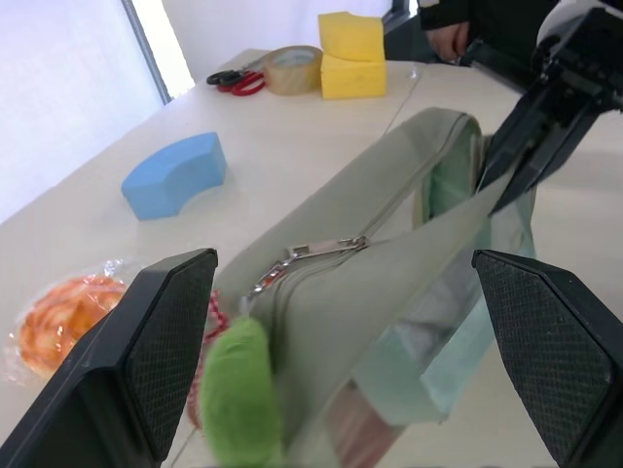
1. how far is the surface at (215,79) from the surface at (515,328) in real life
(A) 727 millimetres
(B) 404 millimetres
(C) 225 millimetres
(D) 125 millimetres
A
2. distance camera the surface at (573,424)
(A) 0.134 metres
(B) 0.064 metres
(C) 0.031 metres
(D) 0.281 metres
B
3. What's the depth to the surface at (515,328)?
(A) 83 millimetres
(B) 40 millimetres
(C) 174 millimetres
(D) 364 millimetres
A
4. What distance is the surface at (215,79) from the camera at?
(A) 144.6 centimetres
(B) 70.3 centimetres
B
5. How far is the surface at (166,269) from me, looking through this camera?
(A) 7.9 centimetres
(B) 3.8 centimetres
A
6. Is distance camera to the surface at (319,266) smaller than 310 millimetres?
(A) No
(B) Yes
B
